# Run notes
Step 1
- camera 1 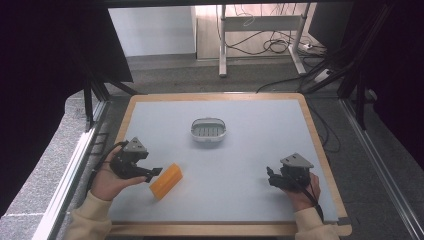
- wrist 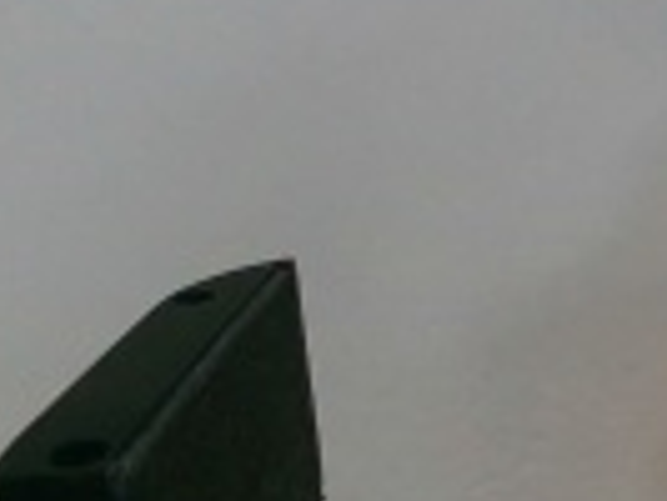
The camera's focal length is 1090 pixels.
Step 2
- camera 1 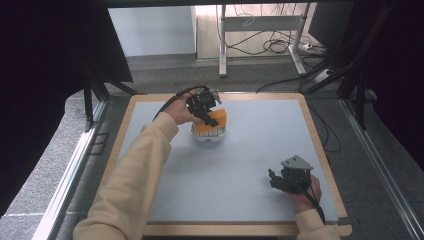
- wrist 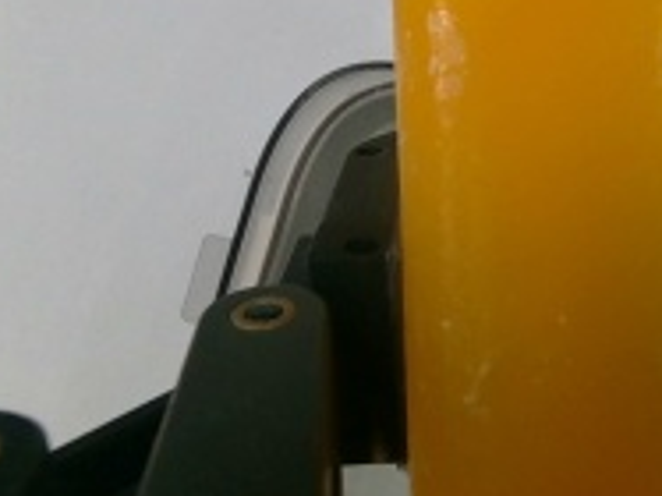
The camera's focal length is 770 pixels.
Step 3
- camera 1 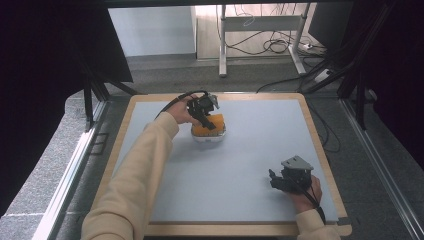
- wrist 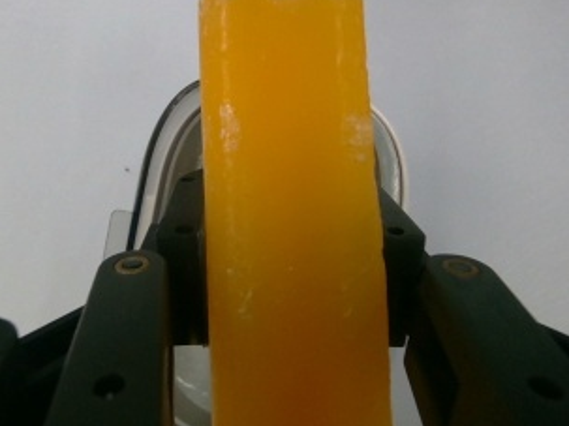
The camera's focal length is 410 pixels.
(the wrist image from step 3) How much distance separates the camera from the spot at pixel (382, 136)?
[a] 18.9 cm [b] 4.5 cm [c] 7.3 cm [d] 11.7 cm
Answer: [a] 18.9 cm
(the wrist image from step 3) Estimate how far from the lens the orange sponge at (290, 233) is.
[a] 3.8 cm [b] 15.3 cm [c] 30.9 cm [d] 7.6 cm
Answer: [d] 7.6 cm
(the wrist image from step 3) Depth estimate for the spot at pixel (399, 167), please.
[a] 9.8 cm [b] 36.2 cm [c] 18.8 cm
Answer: [c] 18.8 cm
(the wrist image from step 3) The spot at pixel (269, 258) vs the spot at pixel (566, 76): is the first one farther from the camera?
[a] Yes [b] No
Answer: [b] No
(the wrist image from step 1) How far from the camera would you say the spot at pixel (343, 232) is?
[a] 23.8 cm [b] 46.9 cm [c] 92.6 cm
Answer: [a] 23.8 cm
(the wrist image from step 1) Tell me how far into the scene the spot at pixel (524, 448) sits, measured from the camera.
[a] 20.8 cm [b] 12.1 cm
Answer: [a] 20.8 cm
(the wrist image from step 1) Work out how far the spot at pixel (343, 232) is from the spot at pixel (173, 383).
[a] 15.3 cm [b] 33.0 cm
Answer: [a] 15.3 cm
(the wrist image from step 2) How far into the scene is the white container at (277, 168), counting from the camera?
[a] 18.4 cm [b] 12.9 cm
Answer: [a] 18.4 cm
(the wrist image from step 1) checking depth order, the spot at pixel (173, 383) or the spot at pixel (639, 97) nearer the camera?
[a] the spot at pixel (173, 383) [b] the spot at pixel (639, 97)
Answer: [a] the spot at pixel (173, 383)
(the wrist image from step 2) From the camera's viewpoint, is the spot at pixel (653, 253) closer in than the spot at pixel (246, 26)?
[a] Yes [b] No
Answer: [a] Yes
